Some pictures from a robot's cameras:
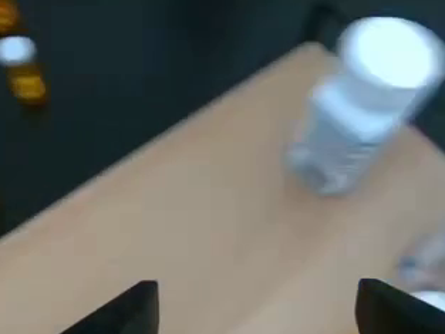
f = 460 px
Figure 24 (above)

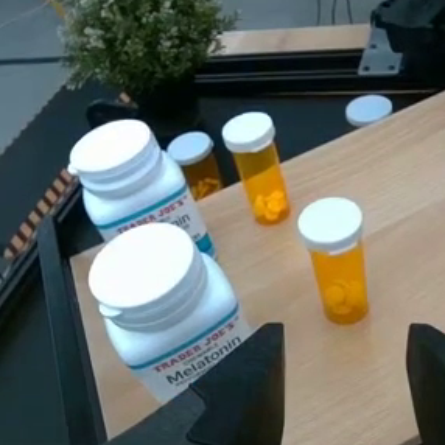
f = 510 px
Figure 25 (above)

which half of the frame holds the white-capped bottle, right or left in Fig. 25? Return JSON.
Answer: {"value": "left"}
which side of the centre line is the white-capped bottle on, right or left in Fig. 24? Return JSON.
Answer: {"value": "right"}
